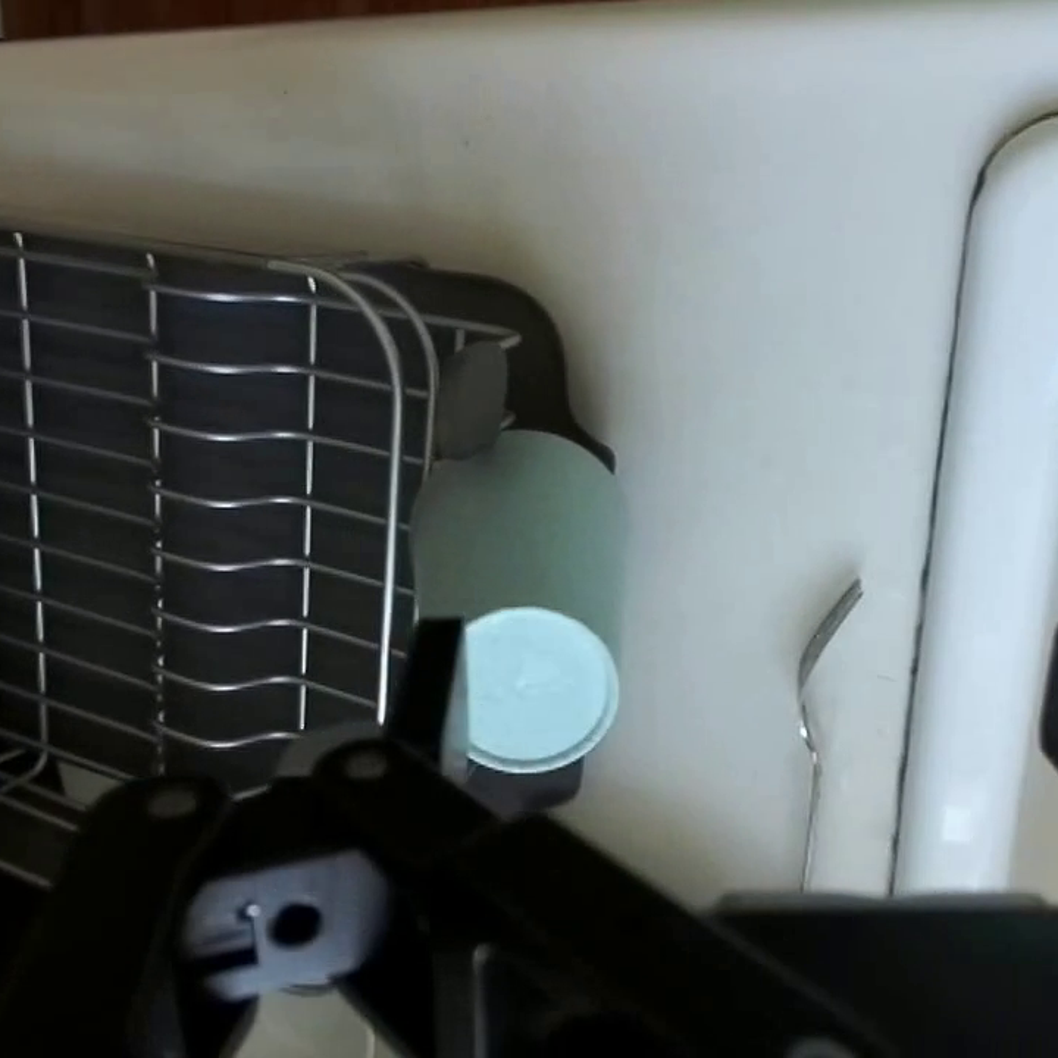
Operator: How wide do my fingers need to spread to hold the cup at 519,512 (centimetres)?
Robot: 6.3 centimetres
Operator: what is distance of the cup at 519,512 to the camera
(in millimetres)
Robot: 353 millimetres
